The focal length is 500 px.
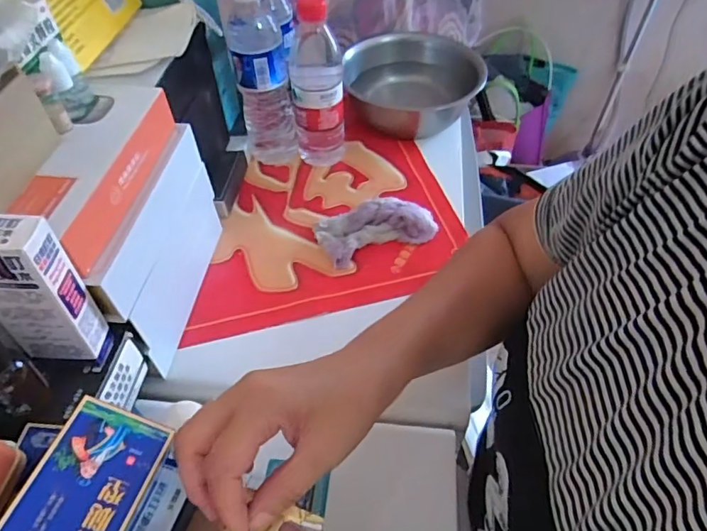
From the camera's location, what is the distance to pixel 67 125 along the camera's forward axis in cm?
40.9

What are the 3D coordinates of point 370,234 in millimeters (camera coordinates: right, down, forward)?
(20, -36, 576)

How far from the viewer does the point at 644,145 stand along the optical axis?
0.958ft

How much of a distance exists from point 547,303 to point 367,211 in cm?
29.3

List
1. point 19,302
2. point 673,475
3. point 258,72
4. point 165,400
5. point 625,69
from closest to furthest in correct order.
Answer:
point 673,475
point 19,302
point 165,400
point 258,72
point 625,69

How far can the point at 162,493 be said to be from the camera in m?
0.33

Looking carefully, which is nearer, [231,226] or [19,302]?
[19,302]

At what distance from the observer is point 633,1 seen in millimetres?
1397

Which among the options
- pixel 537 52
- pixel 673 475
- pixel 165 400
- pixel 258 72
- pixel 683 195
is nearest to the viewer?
pixel 673 475

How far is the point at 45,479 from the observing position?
0.28m

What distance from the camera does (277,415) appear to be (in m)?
0.26

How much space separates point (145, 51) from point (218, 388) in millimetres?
333

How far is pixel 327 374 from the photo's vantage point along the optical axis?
284 millimetres

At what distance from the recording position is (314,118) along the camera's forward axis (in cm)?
60.8

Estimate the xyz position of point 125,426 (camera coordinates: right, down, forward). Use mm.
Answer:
(-140, 99, 305)

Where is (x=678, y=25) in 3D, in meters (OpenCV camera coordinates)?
(0.943, -0.698, 1.440)

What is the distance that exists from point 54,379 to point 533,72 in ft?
5.48

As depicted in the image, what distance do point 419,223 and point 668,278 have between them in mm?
340

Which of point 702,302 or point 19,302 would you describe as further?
point 19,302

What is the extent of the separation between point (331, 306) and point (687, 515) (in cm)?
36.1

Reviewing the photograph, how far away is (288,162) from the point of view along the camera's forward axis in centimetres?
67.7

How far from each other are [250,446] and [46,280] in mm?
174

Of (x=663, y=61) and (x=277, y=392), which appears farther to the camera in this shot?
(x=663, y=61)
